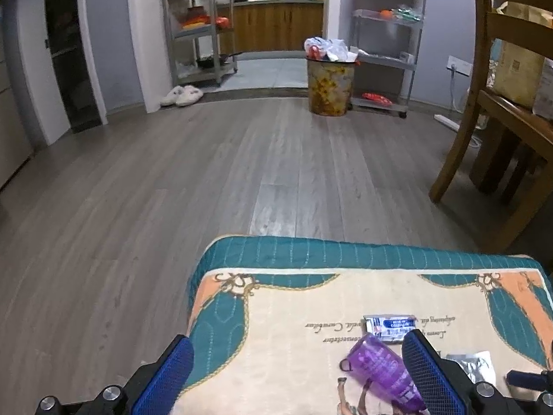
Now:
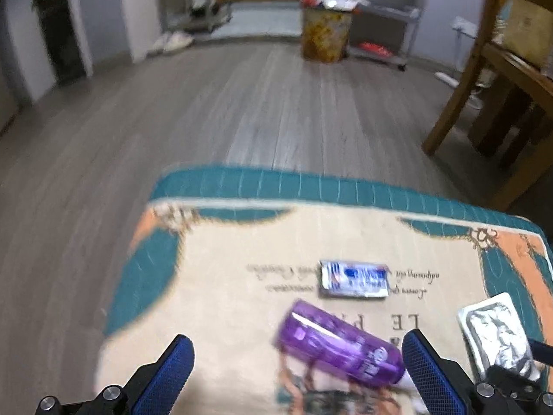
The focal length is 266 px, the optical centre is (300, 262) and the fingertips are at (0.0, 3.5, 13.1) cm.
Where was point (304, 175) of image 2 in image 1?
[342, 243]
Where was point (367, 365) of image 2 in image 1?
[406, 392]
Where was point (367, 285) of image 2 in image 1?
[401, 332]
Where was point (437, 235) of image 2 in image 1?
[451, 285]
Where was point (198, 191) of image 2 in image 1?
[254, 260]
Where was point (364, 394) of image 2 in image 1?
out of view
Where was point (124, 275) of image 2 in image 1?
[195, 334]
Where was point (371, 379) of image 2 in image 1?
[410, 403]
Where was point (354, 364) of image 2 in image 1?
[396, 392]
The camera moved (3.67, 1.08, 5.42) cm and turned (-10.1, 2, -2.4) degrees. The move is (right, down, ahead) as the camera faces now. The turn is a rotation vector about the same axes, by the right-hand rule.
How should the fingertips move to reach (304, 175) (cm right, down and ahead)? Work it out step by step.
Match in image 1: (342, 243)
Lens distortion: small
With the camera's turn undone = (342, 243) rotated by (10.1, -2, 2.4) degrees = (335, 197)
Disparity in x = 335 - 304 = 31 px
Pixels from centre = 335 - 300 = 35 px
Depth = (focal length · move right - pixels from centre · move ahead) / disparity = (266 · 3.67 - 35 · 5.42) / 31 = (976.22 - 189.7) / 31 = 786.52 / 31 = 25.4 cm
Right of the camera ≈ 0.4 cm
Down from the camera ≈ -8.6 cm
Offset = (right, down, depth) - fingertips = (0.4, -8.6, 25.4) - (0.0, 3.5, 13.1) = (0.4, -12.1, 12.3) cm
Between the fingers? no
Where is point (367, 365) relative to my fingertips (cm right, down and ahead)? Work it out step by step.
Match in image 1: (406, 392)
Lens distortion: too large to triangulate
Depth ≈ 15.8 cm
Right of the camera ≈ 4.3 cm
Down from the camera ≈ 6.6 cm
Offset = (right, down, depth) - fingertips = (4.3, 6.6, 15.8) - (0.0, 3.5, 13.1) = (4.3, 3.1, 2.7) cm
Between the fingers? no
